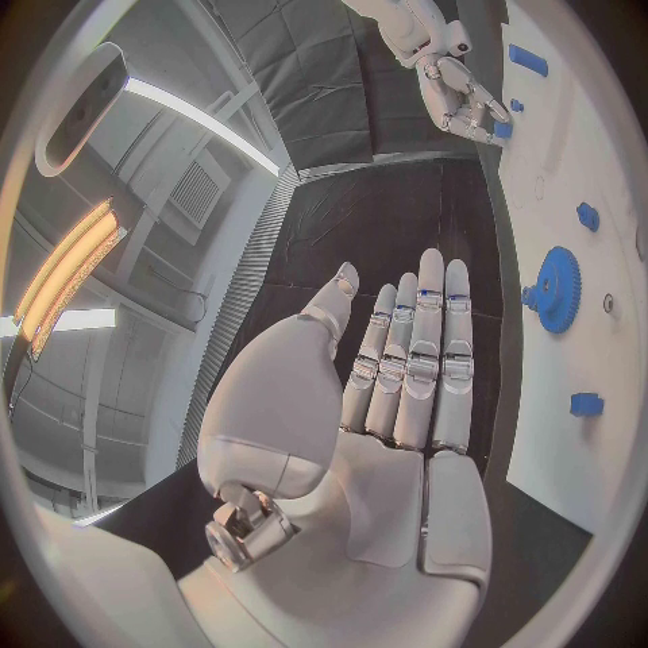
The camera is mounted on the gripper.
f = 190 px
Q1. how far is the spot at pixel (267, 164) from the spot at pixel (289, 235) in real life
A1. 0.92 m

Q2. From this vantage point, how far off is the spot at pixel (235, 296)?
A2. 1.44 m

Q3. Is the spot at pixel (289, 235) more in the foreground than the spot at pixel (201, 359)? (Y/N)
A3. Y

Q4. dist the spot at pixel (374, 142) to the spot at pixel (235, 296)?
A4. 1.41 m

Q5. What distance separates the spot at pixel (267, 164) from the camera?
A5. 1.52 m

